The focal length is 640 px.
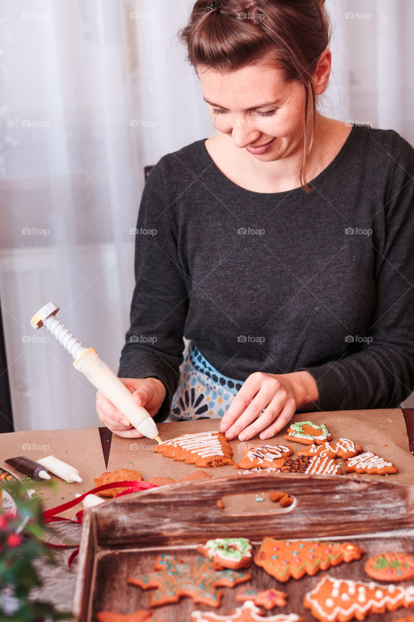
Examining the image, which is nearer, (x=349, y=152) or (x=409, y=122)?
(x=349, y=152)

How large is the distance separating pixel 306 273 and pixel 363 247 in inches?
5.2

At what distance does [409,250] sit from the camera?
1356 millimetres

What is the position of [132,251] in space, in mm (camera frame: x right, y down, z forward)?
(-233, -186, 2009)

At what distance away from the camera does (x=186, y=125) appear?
1.90 metres

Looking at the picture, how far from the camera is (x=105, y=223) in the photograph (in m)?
2.00

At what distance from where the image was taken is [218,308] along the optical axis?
1.41 m

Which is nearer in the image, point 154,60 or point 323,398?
point 323,398

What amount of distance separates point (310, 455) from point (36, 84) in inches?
55.2

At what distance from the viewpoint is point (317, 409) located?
1219 mm

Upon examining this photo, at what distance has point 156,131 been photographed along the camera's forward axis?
1.91 metres

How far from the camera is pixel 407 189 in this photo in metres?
1.36

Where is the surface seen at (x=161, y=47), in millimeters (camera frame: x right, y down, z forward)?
(-128, -743, 1817)

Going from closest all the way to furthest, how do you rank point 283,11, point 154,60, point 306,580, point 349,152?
point 306,580, point 283,11, point 349,152, point 154,60

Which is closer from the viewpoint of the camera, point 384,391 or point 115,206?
point 384,391

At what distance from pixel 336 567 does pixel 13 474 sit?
464mm

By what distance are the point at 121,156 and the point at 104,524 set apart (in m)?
1.43

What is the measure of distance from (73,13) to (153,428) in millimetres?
1315

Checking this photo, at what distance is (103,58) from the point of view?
184 centimetres

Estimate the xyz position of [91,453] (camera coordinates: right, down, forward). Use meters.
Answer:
(-0.18, 0.23, 1.03)

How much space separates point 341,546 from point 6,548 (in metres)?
0.38

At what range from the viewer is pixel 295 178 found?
1.38 metres

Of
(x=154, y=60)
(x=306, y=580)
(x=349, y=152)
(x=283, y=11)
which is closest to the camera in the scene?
(x=306, y=580)
